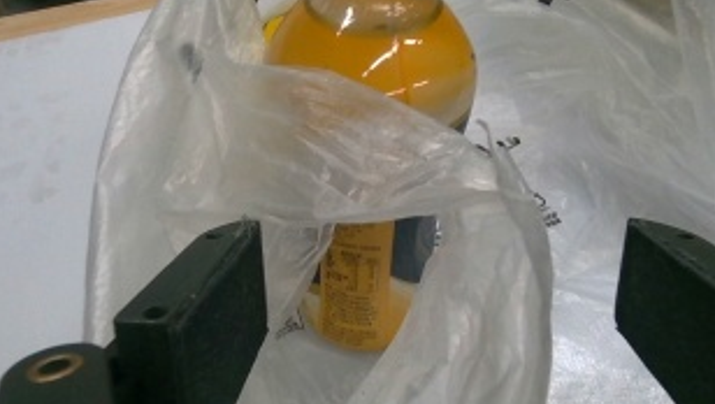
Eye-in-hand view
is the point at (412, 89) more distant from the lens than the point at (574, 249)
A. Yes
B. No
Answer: B.
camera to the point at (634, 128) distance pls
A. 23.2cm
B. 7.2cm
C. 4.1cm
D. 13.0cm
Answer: A.
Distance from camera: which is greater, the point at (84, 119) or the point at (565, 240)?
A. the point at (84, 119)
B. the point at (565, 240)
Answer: A.
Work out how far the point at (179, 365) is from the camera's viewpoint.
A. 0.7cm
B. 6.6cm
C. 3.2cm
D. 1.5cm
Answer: B.
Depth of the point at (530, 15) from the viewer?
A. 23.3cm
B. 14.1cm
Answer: A.
